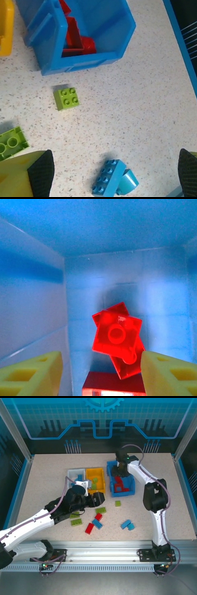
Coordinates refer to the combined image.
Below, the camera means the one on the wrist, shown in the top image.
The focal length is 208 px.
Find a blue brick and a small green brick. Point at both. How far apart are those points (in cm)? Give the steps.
Blue brick: pixel (109, 181), depth ≈ 32.2 cm
Small green brick: pixel (67, 98), depth ≈ 33.6 cm
Difference in the image plane ≈ 14.6 cm
Depth difference = 33.6 − 32.2 = 1.4 cm
Straight-line distance = √(difference in the image plane² + depth difference²) = √(14.6² + 1.4²) = 14.7 cm
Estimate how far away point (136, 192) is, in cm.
38.8
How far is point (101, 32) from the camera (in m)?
0.40
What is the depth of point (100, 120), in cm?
38.7
